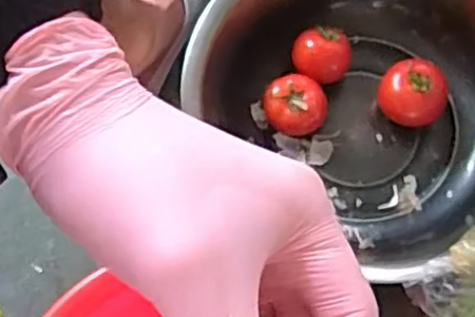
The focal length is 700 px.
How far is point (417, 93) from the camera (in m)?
0.747
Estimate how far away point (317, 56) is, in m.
0.774
